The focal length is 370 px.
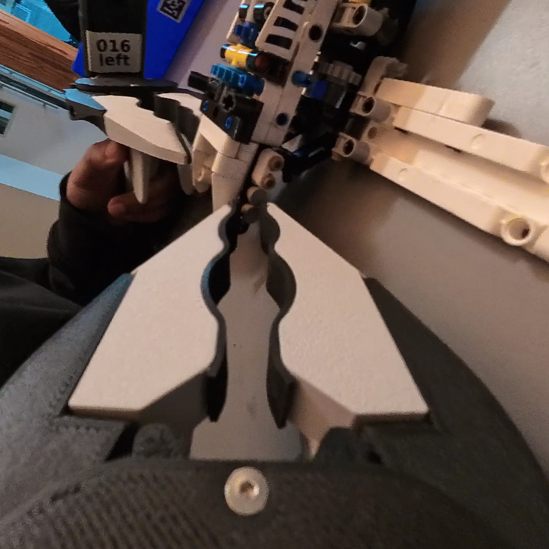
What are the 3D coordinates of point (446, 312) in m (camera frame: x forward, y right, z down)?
(0.114, 0.050, 0.010)

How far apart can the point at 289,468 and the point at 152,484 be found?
19 mm

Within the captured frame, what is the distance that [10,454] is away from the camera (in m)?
0.058

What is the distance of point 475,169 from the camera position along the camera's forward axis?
0.364 ft

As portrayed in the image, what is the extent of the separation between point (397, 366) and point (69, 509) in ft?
0.191

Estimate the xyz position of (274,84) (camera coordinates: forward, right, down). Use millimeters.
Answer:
(132, 0, -73)

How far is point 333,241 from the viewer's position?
6.13 inches

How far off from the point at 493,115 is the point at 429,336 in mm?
78

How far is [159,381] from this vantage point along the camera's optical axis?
2.73 inches

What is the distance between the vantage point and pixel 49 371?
0.070 metres

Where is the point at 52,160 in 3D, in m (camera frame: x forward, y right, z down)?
(4.156, -2.707, -1.416)

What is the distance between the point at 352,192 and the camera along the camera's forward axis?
15.3 centimetres

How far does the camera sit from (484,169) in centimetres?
10.9

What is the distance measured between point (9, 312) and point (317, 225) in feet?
0.842

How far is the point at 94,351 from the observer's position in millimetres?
74

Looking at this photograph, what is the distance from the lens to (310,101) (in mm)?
144
